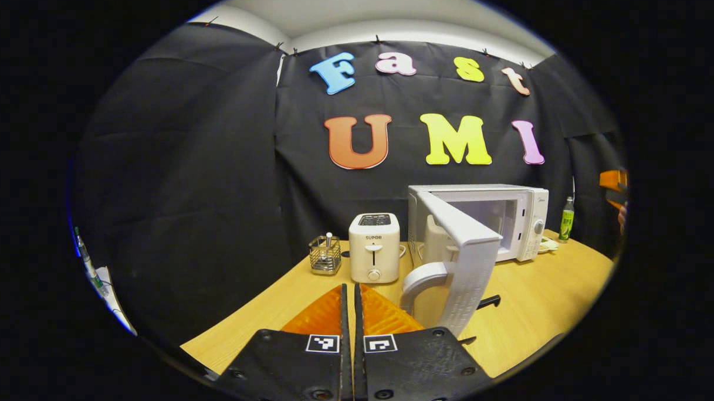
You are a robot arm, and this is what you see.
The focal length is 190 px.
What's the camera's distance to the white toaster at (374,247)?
40.7cm
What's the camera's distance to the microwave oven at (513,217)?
38.3cm
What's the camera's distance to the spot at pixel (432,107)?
76.0cm
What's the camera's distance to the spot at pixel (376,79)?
78.1cm
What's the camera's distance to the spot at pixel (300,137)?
82.0cm
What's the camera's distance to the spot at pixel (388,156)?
80.8cm
